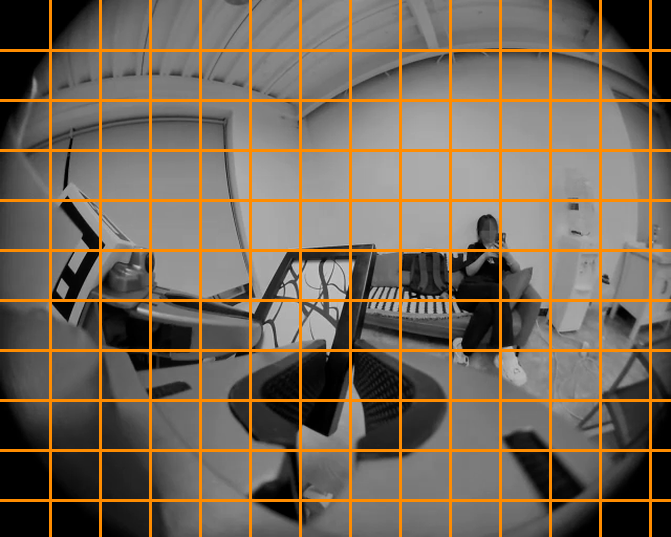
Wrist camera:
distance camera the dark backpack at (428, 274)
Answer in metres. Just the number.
1.300
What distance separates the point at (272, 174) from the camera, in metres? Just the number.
1.613
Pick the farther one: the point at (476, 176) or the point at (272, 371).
point at (476, 176)
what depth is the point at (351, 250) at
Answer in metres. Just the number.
0.141
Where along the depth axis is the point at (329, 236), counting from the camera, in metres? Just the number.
2.102
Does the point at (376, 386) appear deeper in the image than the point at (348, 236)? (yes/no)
No.
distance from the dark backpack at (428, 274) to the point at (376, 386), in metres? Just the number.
1.437
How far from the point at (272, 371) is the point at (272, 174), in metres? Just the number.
2.059
